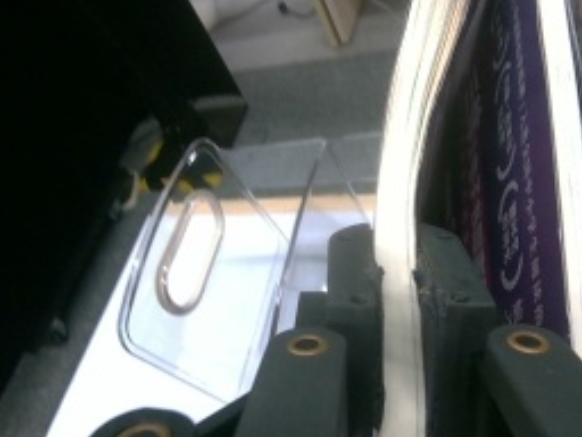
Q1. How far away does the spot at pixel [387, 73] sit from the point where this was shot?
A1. 152 centimetres from the camera.

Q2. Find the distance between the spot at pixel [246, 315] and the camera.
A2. The spot at pixel [246, 315] sits about 41 centimetres away.

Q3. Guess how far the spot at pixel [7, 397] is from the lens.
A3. Roughly 140 centimetres from the viewpoint.

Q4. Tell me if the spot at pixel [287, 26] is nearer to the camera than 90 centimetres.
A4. no

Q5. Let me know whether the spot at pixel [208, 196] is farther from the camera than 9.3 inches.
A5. yes

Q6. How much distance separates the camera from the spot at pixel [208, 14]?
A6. It's about 222 centimetres away.

